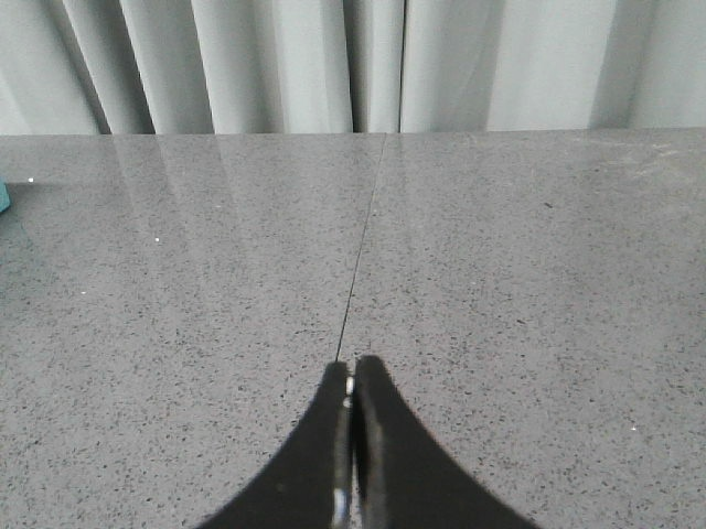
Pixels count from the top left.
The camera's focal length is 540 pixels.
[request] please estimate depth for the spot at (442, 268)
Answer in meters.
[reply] 0.439m.
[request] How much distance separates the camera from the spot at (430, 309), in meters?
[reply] 0.398m.
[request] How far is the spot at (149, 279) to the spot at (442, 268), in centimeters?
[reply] 24.2cm.
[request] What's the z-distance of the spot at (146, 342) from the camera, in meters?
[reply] 0.387m.
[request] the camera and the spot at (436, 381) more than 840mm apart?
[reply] No.
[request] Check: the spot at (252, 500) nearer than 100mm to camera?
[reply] Yes.
